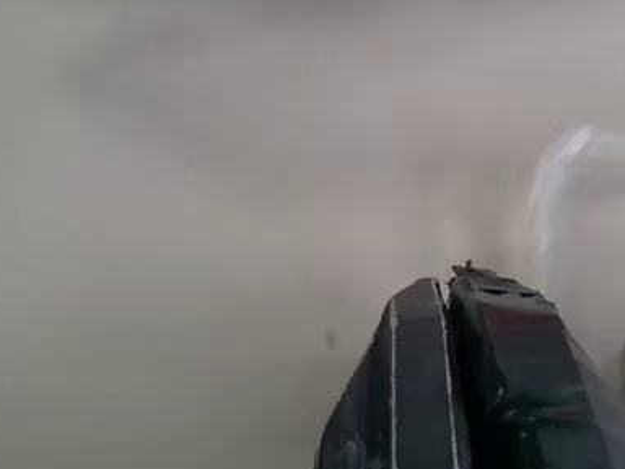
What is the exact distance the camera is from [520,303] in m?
0.08

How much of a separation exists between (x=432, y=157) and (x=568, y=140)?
0.03 metres

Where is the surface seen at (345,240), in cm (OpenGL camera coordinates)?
(0.6, -0.1, -11.7)

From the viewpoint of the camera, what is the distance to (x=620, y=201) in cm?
11.5

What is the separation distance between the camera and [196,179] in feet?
0.42

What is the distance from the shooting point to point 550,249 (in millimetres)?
111

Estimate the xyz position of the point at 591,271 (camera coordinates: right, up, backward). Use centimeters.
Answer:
(4.9, -0.6, -10.8)

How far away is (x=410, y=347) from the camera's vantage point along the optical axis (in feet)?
0.23

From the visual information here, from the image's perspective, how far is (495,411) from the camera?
60mm

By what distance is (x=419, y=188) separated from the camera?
0.400 ft

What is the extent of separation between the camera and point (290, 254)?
11.6 cm

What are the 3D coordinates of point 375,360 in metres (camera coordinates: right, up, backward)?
(0.007, -0.014, -0.069)

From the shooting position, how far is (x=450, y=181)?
122 mm
